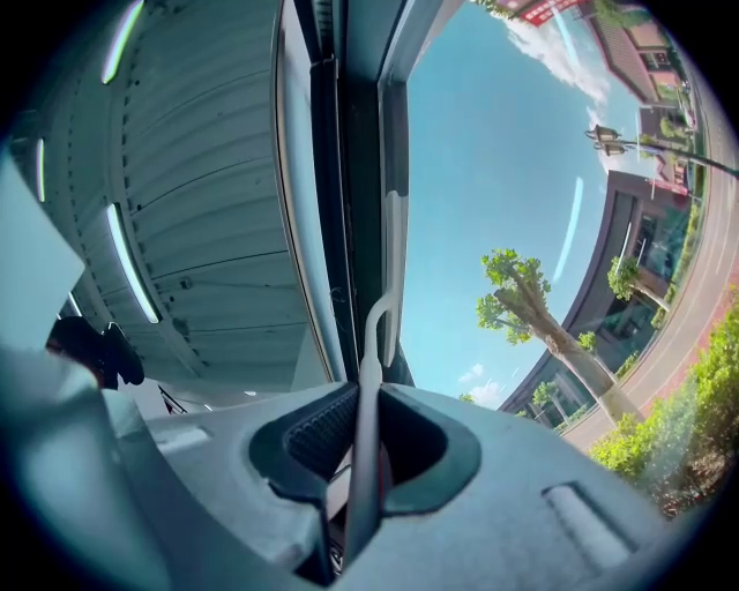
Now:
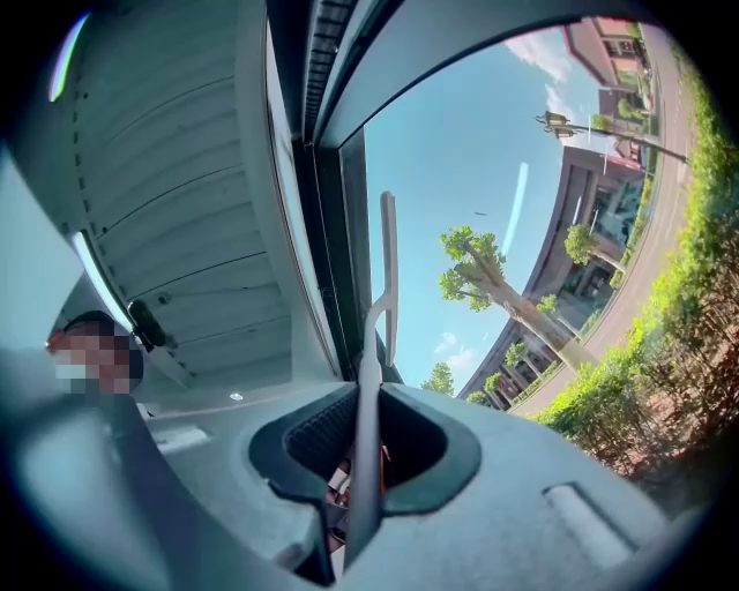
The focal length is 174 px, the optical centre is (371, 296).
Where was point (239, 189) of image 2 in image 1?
[271, 181]
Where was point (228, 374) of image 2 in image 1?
[240, 371]
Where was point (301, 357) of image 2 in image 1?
[306, 376]
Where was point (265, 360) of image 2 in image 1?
[277, 365]
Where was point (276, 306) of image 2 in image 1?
[296, 310]
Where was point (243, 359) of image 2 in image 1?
[255, 359]
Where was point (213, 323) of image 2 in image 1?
[229, 317]
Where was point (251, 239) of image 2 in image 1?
[278, 235]
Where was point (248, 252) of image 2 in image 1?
[274, 248]
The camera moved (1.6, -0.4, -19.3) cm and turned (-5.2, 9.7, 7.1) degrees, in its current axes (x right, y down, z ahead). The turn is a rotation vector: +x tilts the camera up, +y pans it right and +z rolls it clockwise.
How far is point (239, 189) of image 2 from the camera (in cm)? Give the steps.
Match in image 1: (271, 181)
Lens distortion: too large to triangulate
Estimated depth ≈ 94.9 cm
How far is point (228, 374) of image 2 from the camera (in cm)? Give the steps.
Match in image 1: (240, 371)
Lens distortion: too large to triangulate
Estimated depth ≈ 174.9 cm
